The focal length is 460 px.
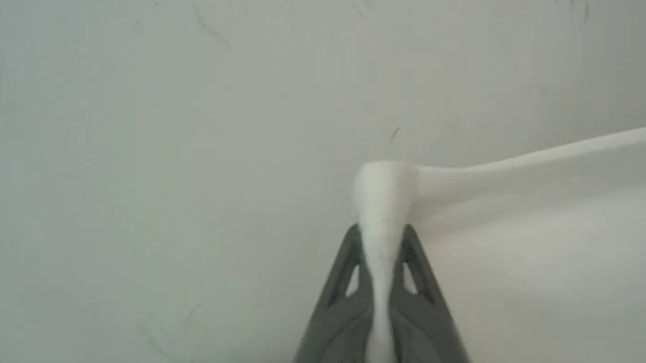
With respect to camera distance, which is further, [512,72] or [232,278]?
[232,278]

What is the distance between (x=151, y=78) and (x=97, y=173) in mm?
80

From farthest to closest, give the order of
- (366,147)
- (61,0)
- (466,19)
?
(366,147)
(466,19)
(61,0)

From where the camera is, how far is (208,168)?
0.348 meters

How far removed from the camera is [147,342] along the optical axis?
0.427 metres

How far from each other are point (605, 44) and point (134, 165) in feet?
1.220

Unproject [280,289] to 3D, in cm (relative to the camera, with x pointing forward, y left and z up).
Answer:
(42.1, 3.6, -9.6)

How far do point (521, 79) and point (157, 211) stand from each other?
296 millimetres

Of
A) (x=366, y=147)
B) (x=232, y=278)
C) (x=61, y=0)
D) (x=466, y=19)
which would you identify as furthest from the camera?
(x=232, y=278)

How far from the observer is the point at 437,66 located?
0.331 metres

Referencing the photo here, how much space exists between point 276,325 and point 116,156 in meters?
0.209

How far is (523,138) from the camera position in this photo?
1.235 feet

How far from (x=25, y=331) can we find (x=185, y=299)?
123 mm

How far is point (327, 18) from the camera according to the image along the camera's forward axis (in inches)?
11.92

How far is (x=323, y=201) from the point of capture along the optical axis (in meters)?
0.378

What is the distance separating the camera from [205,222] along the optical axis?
0.372 meters

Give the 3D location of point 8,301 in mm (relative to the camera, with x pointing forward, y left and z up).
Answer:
(382, 235, -91)

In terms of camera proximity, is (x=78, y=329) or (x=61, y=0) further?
(x=78, y=329)

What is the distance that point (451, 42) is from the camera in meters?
0.323

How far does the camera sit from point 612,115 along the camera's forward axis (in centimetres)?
38.0

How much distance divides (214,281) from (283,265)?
5.7 cm

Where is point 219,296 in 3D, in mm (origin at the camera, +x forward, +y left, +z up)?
(412, 87, -98)
